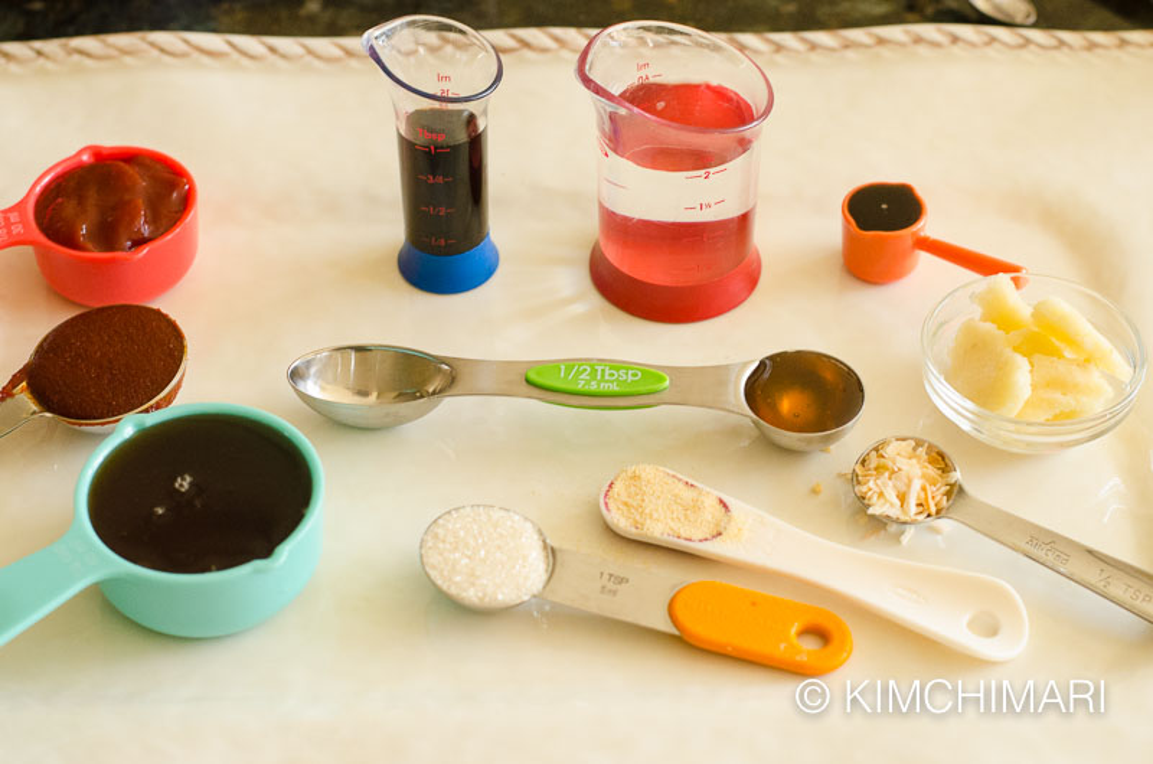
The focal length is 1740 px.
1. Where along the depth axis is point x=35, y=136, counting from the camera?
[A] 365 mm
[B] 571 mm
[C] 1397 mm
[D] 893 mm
[B] 571 mm
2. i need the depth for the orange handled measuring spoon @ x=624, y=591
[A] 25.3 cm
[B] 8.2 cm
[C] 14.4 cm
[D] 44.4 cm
[D] 44.4 cm
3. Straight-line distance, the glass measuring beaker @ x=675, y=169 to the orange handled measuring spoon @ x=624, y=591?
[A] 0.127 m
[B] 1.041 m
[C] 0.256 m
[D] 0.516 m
[A] 0.127 m
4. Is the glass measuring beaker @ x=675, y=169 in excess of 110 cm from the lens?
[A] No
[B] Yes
[A] No
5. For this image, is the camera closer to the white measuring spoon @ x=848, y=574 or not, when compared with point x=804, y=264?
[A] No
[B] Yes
[B] Yes
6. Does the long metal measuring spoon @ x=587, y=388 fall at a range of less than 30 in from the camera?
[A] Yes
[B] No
[A] Yes
